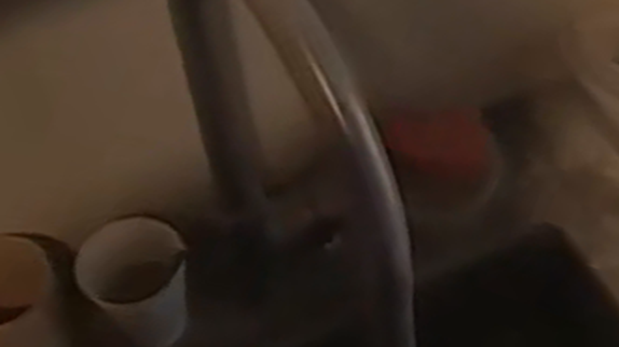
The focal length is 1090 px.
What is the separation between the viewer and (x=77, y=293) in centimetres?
82.1

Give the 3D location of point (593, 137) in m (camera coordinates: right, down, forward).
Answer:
(0.245, -0.031, 0.925)

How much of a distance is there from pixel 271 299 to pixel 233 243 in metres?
0.06

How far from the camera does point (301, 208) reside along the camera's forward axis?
0.84 metres

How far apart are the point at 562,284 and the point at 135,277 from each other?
35.7 cm

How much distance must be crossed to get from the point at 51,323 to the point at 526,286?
1.260 feet

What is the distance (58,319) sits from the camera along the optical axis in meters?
0.83

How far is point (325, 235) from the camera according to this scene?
33.58 inches

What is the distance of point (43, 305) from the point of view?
0.82m

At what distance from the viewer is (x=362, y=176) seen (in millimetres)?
485

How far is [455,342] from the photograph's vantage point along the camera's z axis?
913mm

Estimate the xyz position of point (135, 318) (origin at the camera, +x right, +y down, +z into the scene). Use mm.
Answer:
(-131, 109, 849)

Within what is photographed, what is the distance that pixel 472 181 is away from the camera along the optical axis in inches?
35.28

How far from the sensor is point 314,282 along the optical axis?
2.829 feet

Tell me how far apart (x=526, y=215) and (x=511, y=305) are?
0.08 m

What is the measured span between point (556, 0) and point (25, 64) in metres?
0.49

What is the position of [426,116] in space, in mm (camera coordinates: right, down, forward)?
(94, -46, 870)
